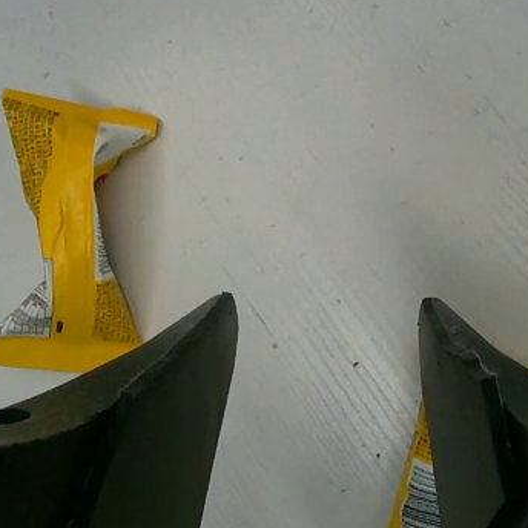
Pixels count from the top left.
The left-right offset of the packet at x=72, y=324 with respect to the end effector is 11.2 cm left.
From the viewpoint of this photo, the packet at x=72, y=324 is 25.3 cm away.
